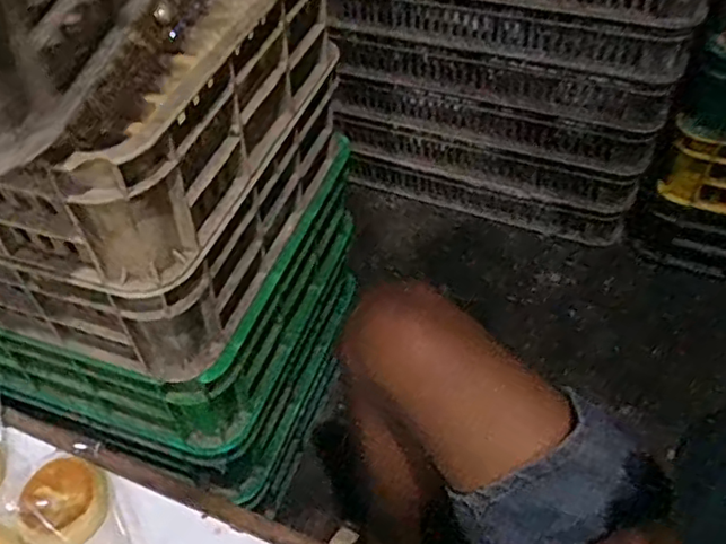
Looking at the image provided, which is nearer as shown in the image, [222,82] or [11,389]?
[222,82]

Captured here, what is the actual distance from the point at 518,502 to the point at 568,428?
0.070 metres

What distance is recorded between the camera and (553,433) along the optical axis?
0.518 meters

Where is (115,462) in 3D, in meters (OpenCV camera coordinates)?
(-0.283, 0.218, 0.757)

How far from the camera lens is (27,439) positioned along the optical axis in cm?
77.2

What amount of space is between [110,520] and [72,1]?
516mm

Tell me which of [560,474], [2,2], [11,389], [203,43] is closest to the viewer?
[2,2]

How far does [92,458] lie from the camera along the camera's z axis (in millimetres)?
757

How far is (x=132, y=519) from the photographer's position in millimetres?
707

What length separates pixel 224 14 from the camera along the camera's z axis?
628 mm

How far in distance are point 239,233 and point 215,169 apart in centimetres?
9.0

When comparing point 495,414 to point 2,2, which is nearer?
point 2,2

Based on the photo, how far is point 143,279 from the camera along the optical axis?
538 mm

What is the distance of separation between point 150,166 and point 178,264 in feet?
0.343

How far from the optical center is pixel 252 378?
74.9 centimetres

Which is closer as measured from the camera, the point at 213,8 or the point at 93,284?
the point at 93,284

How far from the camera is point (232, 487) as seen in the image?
0.829m

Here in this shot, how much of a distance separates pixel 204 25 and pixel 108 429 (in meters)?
0.461

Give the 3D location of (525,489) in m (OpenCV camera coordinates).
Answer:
(0.121, 0.163, 0.522)

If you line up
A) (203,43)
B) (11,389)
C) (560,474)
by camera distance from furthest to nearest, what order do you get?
(11,389), (203,43), (560,474)

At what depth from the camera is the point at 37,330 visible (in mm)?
655

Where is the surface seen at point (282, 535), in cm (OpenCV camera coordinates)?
(-8.3, 27.1, 69.1)

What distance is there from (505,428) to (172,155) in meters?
0.325
